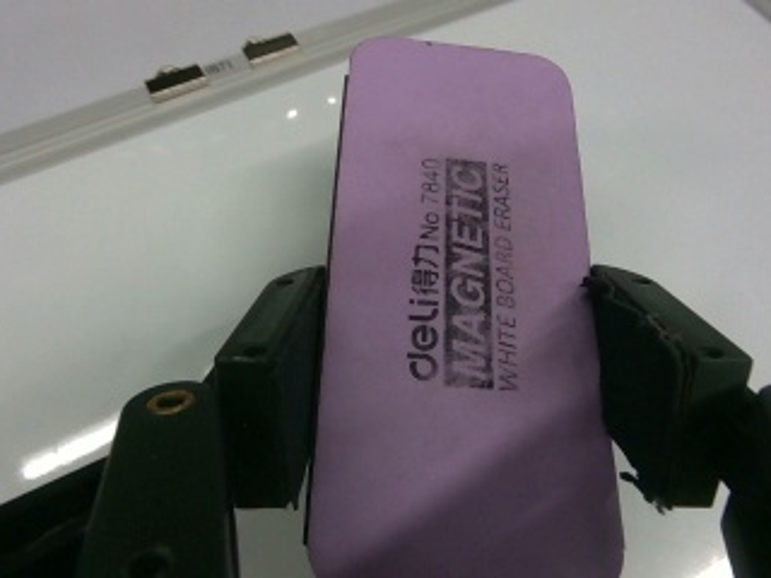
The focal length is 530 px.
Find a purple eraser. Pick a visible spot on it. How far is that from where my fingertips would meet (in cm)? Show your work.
Where the fingertips would meet: at (454, 298), depth ≈ 11.2 cm
Purple eraser: at (466, 475), depth ≈ 7.7 cm
Forward = object depth - fingertip depth = 7.7 - 11.2 = -3.5 cm
Right of the fingertips ≈ -0.1 cm
Down from the fingertips ≈ 2.6 cm
Total distance = sqrt(forward^2 + right^2 + down^2) = sqrt((-3.5)^2 + (-0.1)^2 + 2.6^2) = 4.4 cm
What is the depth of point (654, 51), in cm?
20.1
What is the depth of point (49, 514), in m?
0.060
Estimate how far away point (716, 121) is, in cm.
18.8
